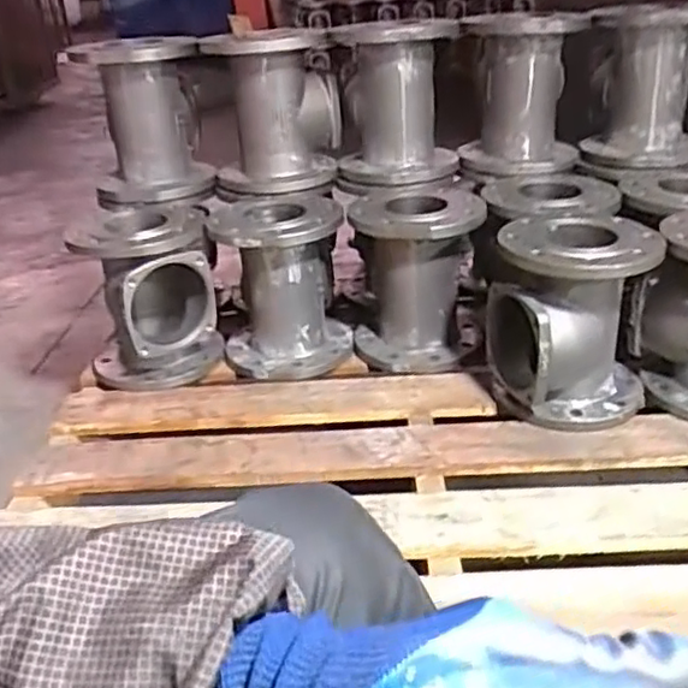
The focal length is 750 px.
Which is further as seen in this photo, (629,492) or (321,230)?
(321,230)

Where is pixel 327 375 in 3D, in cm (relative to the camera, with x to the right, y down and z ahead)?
(-2.6, 5.2, 121.6)

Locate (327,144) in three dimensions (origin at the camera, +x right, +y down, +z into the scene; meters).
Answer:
(-0.029, -0.358, 1.351)

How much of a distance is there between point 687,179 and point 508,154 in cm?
28.5

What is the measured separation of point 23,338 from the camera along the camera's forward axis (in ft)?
5.567

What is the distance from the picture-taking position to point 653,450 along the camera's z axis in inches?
38.73

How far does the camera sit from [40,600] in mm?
266

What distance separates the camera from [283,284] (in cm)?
116.5

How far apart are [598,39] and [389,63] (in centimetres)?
38.6

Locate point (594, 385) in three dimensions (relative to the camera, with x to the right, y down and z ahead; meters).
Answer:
(0.346, 0.057, 1.033)

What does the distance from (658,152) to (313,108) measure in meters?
0.587

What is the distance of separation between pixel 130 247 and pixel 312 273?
0.275m

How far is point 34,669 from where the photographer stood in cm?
25.7

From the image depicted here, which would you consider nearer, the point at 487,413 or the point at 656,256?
the point at 656,256

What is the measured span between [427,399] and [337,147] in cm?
50.1

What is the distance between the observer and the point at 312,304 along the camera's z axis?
120.5 centimetres

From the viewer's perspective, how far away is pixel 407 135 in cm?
128.2

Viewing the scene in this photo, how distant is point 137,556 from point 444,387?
35.72 inches

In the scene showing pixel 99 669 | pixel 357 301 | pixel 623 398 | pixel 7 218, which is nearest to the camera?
pixel 99 669

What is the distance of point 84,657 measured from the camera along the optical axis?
0.264 meters

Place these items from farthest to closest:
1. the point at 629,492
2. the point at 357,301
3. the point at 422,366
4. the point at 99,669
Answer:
1. the point at 357,301
2. the point at 422,366
3. the point at 629,492
4. the point at 99,669

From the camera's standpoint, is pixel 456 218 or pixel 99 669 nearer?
pixel 99 669

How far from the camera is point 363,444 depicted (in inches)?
40.98
